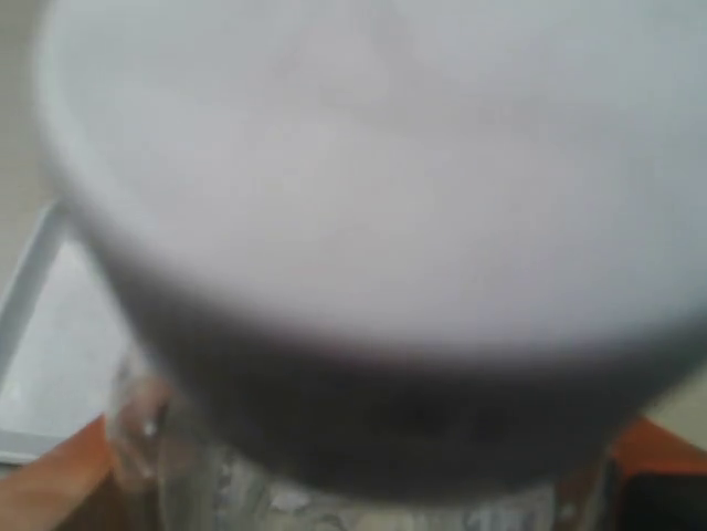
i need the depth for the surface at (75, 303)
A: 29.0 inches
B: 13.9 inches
B
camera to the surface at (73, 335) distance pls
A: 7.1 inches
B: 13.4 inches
B
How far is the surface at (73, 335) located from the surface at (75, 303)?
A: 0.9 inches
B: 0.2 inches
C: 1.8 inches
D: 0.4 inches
A
